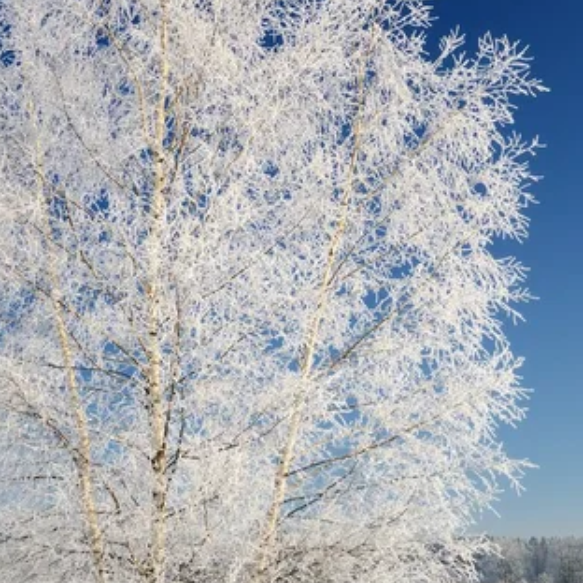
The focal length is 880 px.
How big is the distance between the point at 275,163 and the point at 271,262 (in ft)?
3.42

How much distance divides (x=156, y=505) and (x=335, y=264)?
2.30 metres

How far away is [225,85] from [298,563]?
367 cm

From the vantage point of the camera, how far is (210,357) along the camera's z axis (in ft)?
19.9

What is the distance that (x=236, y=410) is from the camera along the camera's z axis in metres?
6.11

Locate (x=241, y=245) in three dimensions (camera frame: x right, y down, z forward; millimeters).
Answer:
(-364, -338, 6410)

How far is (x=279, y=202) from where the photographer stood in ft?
21.7

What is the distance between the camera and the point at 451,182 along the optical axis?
714 cm

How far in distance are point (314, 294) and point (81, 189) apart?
6.74 feet

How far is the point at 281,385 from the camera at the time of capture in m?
6.08

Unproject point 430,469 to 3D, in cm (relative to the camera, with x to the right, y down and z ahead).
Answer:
(103, 132, 658)

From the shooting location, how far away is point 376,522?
664 centimetres

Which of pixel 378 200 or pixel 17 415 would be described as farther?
pixel 378 200

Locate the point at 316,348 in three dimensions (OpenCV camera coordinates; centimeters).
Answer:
(19, 44, 686)

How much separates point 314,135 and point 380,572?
3.41 meters

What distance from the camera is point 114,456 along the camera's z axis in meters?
6.30

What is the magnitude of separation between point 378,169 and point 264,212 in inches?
49.5

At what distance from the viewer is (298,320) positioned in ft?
21.2

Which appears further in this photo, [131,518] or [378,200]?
[378,200]

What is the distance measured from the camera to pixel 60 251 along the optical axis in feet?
21.4
